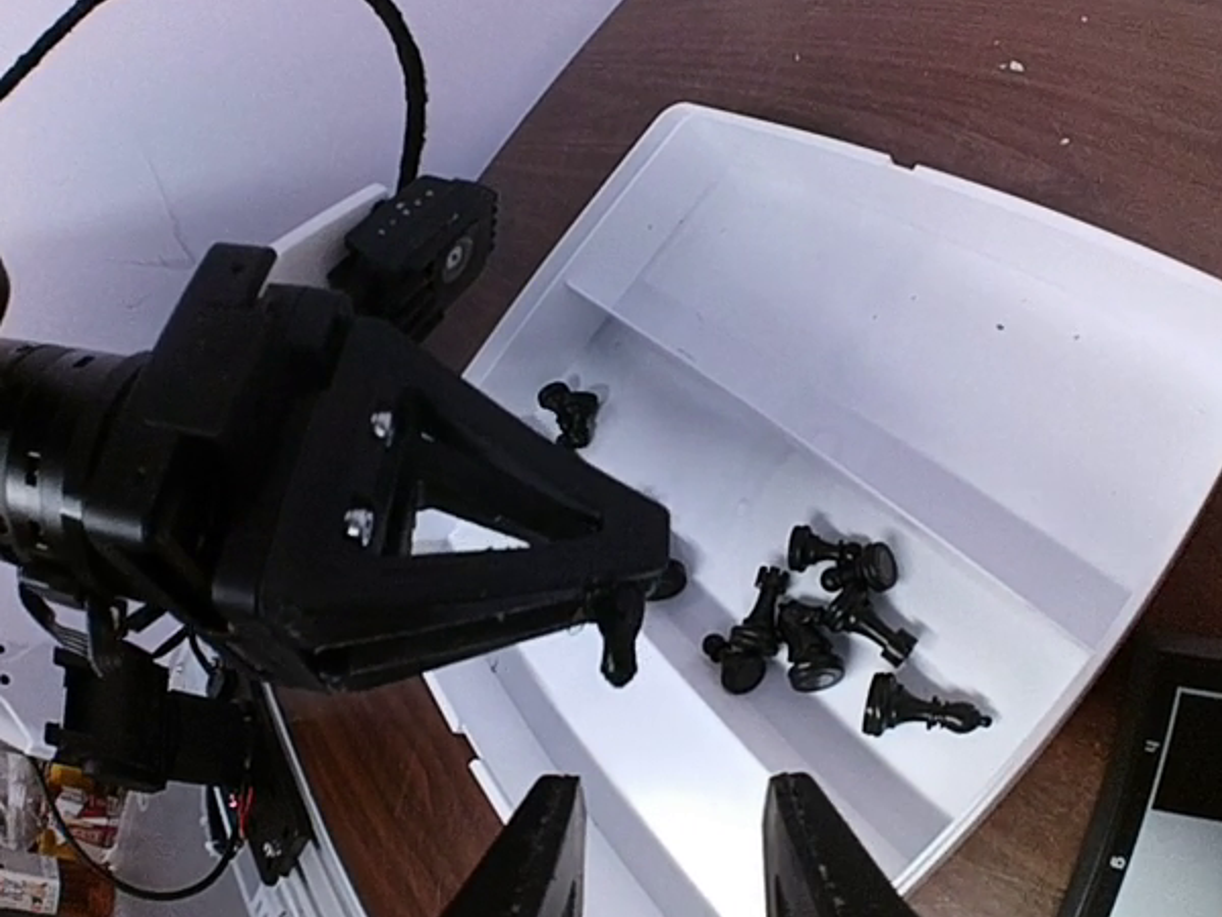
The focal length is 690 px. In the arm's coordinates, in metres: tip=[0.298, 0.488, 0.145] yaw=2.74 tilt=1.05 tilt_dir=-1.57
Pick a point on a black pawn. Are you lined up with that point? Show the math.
Black pawn: pixel (889, 708)
Where the gripper would land if it went straight down: (907, 785)
Error right in the image ≈ 0.001 m
Error up in the image ≈ 0.024 m
Image right, in the arm's axes = (cos(yaw), sin(yaw)) = (cos(2.74), sin(2.74)) = (-0.920, 0.391)
Image up, in the arm's axes = (-sin(yaw), cos(yaw)) = (-0.391, -0.920)
Move = error right × image right + error up × image up = 0.001 × (-0.920, 0.391) + 0.024 × (-0.391, -0.920) = (-0.010, -0.022) m
New position = tip + move = (0.298, 0.488) + (-0.010, -0.022) = (0.288, 0.466) m
Distance to move = √((-0.010)² + (-0.022)²) = 0.024 m
Lined up (within 0.02 m)? 0.024 ≥ 0.02, so no
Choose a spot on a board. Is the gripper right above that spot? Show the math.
Board: pixel (1192, 850)
Where the gripper would land if it went straight down: (907, 785)
Error right in the image ≈ 0.081 m
Error up in the image ≈ -0.032 m
Image right, in the arm's axes = (cos(yaw), sin(yaw)) = (cos(2.74), sin(2.74)) = (-0.920, 0.391)
Image up, in the arm's axes = (-sin(yaw), cos(yaw)) = (-0.391, -0.920)
Move = error right × image right + error up × image up = 0.081 × (-0.920, 0.391) + (-0.032) × (-0.391, -0.920) = (-0.062, 0.061) m
New position = tip + move = (0.298, 0.488) + (-0.062, 0.061) = (0.236, 0.549) m
Distance to move = √((-0.062)² + 0.061²) = 0.087 m
Lined up (within 0.02 m)? 0.087 ≥ 0.02, so no
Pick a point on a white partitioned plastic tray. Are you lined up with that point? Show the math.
White partitioned plastic tray: pixel (852, 343)
Where the gripper would land if it went straight down: (907, 785)
Error right in the image ≈ 0.003 m
Error up in the image ≈ 0.157 m
Image right, in the arm's axes = (cos(yaw), sin(yaw)) = (cos(2.74), sin(2.74)) = (-0.920, 0.391)
Image up, in the arm's axes = (-sin(yaw), cos(yaw)) = (-0.391, -0.920)
Move = error right × image right + error up × image up = 0.003 × (-0.920, 0.391) + 0.157 × (-0.391, -0.920) = (-0.064, -0.143) m
New position = tip + move = (0.298, 0.488) + (-0.064, -0.143) = (0.234, 0.345) m
Distance to move = √((-0.064)² + (-0.143)²) = 0.157 m
Lined up (within 0.02 m)? 0.157 ≥ 0.02, so no
